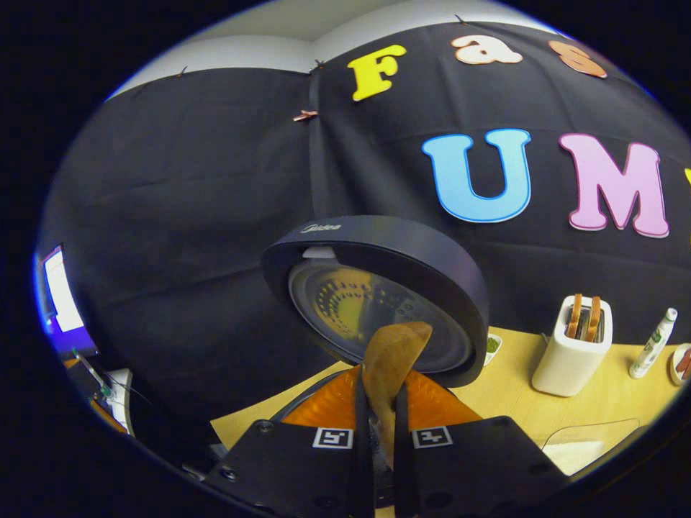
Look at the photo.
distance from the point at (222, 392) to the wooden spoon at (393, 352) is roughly 121.6 centimeters
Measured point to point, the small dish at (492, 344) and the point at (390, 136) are 83.1 centimeters apart.
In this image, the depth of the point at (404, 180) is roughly 75.1 centimeters.
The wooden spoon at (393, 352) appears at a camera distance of 10.3 centimeters.
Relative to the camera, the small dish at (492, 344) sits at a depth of 46.5 centimeters.
